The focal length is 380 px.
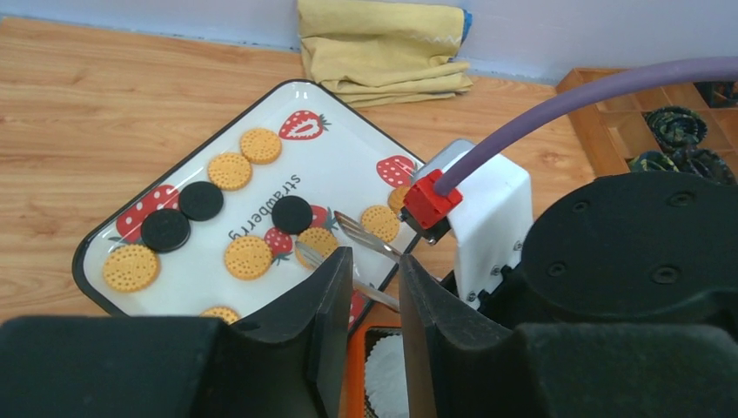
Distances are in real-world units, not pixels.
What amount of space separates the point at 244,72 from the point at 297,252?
26.4 centimetres

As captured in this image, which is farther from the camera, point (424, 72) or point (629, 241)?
point (424, 72)

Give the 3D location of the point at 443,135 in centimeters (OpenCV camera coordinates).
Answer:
(9.8, -11.1, 54.3)

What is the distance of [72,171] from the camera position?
15.68 inches

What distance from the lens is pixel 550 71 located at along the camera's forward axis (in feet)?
2.13

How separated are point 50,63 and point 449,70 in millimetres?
506

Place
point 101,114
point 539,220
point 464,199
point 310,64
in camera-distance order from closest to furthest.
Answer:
point 539,220, point 464,199, point 101,114, point 310,64

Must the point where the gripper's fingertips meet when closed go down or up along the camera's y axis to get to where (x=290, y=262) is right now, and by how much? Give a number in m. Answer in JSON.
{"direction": "down", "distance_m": 0.037}

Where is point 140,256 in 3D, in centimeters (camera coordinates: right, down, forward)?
(-23.4, 4.4, 37.0)

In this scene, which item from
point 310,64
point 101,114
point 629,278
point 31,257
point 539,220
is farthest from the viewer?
point 310,64

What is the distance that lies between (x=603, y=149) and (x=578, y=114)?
76mm

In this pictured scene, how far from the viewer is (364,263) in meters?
0.43

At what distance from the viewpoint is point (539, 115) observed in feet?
0.41

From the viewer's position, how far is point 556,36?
1.922ft

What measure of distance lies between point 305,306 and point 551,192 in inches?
21.26

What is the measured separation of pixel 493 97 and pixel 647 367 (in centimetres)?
62.8

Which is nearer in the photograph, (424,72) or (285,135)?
(285,135)

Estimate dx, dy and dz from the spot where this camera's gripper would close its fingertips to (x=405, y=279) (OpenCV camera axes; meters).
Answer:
(0.010, 0.001, -0.038)

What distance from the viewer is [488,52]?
1.978 ft

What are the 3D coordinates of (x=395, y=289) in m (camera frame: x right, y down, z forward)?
(0.023, 0.088, 0.431)

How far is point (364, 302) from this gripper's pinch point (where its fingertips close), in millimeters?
270

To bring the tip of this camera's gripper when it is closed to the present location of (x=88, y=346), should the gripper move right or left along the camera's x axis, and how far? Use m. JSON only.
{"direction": "left", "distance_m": 0.024}

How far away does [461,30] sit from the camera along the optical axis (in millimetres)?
520

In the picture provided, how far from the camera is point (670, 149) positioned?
0.57 metres

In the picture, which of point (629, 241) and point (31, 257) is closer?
point (629, 241)

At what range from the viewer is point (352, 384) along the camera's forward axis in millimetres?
343

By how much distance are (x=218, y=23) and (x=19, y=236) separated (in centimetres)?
34.6
